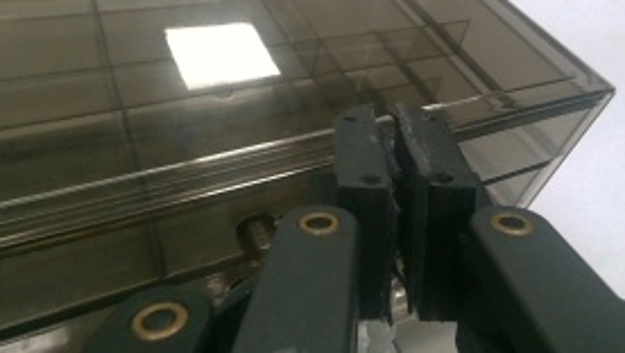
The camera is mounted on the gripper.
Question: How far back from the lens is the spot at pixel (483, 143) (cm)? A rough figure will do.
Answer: Estimated at 15 cm.

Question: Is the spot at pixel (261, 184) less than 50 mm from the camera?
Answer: No.

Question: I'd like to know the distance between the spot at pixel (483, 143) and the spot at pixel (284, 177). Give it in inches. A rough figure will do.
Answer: Straight line: 3 in.

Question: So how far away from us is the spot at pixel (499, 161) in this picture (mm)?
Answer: Somewhere near 167 mm.

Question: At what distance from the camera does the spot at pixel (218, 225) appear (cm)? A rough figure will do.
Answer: Close to 12 cm.

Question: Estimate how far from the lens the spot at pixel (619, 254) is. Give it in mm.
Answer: Estimated at 254 mm.

